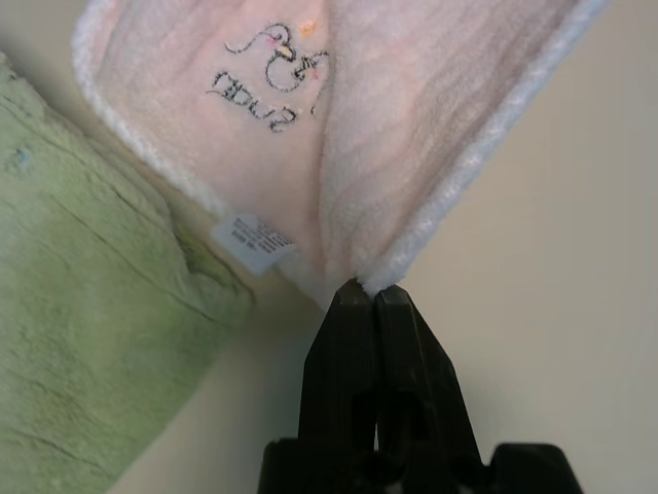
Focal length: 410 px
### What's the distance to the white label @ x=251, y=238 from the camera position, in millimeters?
168 millimeters

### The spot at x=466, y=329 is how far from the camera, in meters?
0.163 meters

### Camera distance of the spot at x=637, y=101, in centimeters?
17.0 centimeters

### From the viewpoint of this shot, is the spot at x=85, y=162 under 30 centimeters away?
yes

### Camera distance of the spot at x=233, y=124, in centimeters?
17.3 centimeters

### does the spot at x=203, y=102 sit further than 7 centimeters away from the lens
yes

